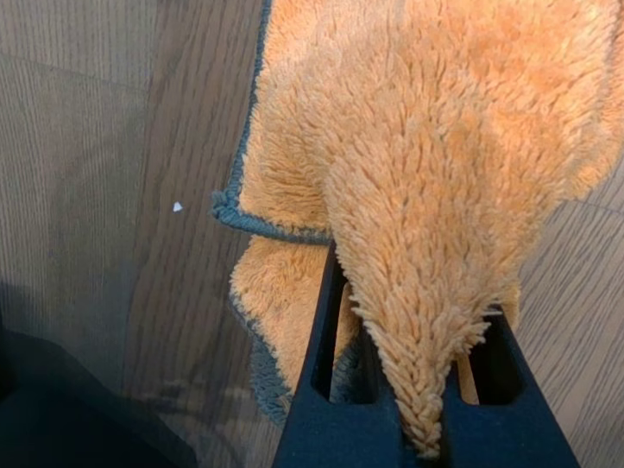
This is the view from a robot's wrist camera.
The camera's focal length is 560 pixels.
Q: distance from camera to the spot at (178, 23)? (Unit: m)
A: 0.383 meters
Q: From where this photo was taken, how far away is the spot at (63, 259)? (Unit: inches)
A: 18.2 inches
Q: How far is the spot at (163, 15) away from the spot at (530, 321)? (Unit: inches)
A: 14.2 inches
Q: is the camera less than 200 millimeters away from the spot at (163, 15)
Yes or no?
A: no
